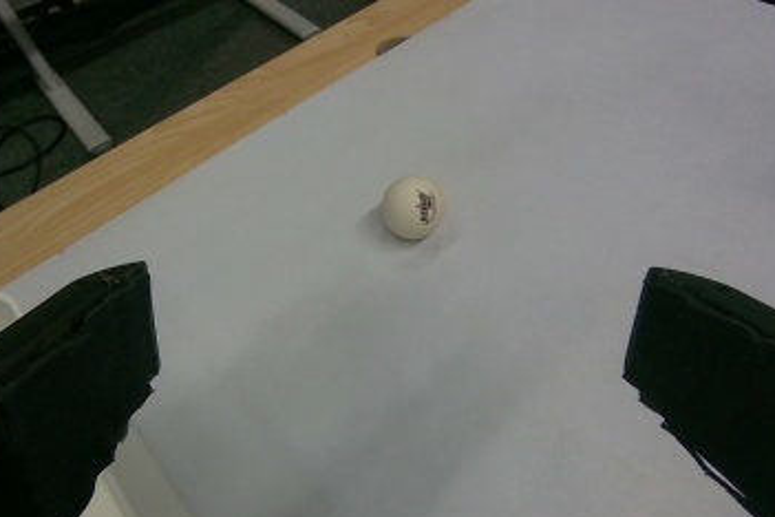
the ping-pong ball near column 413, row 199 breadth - 0.039 m.
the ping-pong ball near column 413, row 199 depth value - 0.288 m.
